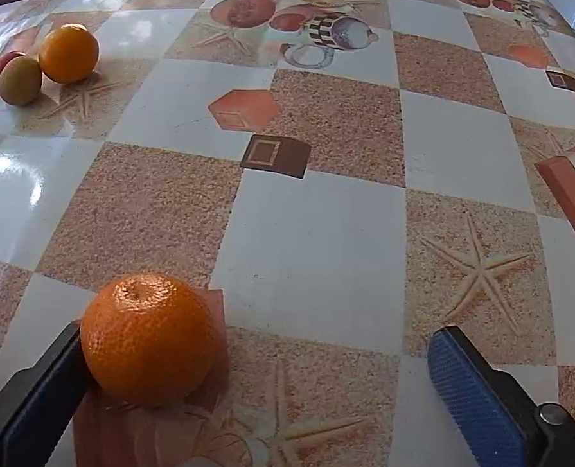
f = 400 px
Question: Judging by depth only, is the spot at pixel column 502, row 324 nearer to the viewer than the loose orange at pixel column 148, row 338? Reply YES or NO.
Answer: NO.

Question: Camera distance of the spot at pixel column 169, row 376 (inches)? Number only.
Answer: 3.5

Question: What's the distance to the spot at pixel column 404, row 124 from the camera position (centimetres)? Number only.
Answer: 17.0

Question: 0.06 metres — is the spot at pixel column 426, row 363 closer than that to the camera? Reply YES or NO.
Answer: NO.

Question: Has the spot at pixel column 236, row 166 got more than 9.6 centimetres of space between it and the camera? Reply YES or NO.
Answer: YES.

